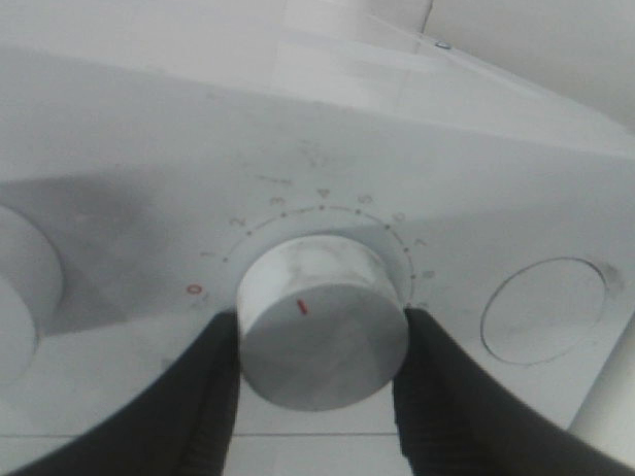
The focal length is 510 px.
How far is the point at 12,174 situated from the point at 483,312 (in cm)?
11.1

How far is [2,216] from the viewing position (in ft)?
0.310

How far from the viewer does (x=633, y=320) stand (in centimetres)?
16.5

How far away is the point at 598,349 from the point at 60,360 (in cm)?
14.1

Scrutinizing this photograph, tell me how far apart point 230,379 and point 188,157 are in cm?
4.6

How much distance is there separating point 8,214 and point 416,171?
0.080m

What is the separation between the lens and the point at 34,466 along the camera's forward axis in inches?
2.47

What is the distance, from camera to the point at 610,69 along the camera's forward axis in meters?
0.184

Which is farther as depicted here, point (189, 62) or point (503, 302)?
point (503, 302)

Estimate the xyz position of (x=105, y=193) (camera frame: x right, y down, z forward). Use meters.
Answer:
(-0.041, -0.009, 0.100)

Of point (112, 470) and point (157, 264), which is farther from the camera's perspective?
point (157, 264)

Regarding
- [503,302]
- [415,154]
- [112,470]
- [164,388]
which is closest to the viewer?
[112,470]

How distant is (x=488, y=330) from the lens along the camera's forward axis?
0.450 ft

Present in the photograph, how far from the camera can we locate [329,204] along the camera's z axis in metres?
0.110

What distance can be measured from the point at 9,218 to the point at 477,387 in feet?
0.290

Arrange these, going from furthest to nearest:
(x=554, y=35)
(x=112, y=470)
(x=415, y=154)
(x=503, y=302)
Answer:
(x=554, y=35) → (x=503, y=302) → (x=415, y=154) → (x=112, y=470)

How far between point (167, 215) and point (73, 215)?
18 mm

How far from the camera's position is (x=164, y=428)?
0.239ft

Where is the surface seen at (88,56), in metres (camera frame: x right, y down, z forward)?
(-0.040, -0.031, 0.088)

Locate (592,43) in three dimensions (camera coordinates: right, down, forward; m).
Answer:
(0.104, -0.074, 0.195)

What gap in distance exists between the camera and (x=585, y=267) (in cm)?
13.2

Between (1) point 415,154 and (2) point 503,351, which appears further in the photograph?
(2) point 503,351

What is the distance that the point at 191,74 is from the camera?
9.4 centimetres
